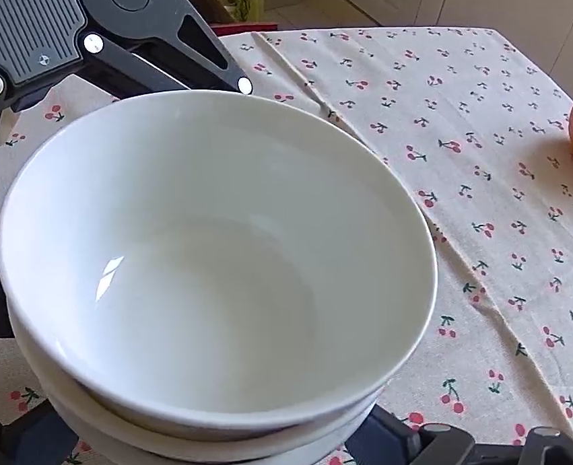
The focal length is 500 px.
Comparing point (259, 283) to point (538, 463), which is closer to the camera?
point (538, 463)

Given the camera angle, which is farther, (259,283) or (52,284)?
(259,283)

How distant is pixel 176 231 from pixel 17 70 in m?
0.072

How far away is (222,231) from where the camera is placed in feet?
0.508

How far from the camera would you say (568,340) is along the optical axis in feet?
0.865

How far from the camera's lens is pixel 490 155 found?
36.0 cm

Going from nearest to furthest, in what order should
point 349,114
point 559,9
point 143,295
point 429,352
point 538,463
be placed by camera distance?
point 538,463, point 143,295, point 429,352, point 349,114, point 559,9

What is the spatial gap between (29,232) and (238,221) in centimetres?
6.7

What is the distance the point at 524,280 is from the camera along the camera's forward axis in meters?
0.287

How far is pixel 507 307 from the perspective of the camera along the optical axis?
10.59 inches

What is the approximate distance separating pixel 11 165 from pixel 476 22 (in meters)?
1.238

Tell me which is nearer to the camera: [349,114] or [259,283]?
[259,283]

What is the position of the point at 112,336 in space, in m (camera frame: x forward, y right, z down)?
(0.126, -0.046, 0.027)

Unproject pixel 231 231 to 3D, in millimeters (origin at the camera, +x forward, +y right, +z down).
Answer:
(155, -17, 0)

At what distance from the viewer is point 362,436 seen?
0.113 m

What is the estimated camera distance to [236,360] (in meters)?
0.132

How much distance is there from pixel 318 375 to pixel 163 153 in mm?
77

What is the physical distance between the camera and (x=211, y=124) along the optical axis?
0.147 metres

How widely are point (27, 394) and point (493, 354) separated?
0.232 metres

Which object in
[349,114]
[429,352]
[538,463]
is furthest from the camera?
[349,114]

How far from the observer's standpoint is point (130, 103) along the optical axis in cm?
13.3

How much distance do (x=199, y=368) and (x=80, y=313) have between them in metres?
0.035

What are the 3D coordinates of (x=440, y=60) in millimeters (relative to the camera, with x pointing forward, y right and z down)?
(442, 149, -163)
